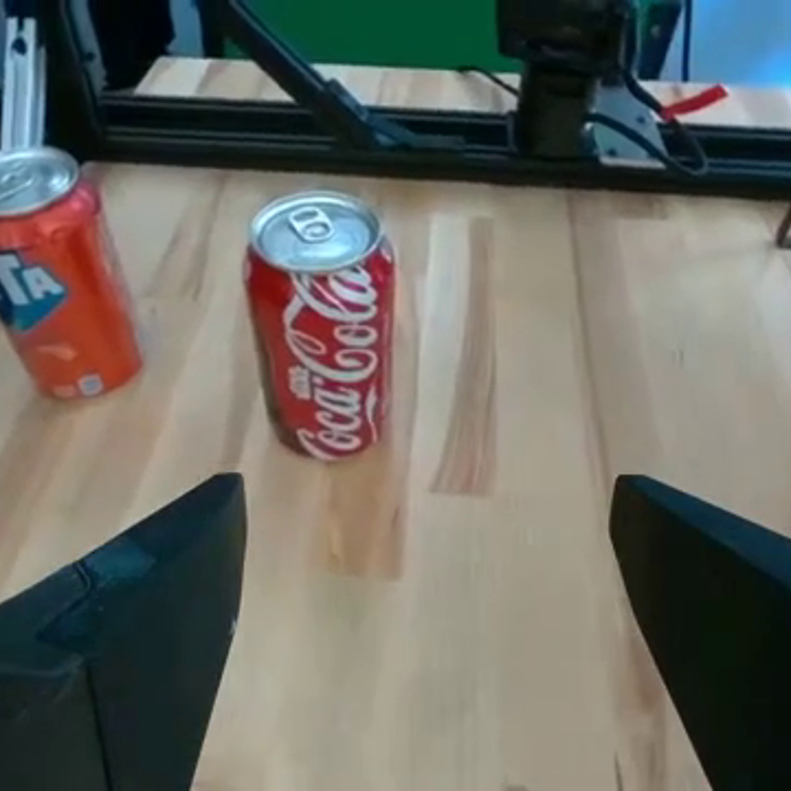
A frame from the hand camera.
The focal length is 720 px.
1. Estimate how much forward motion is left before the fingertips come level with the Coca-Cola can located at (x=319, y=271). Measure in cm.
18.2
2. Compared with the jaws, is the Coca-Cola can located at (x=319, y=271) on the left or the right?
left
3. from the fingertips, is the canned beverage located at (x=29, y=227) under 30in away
yes
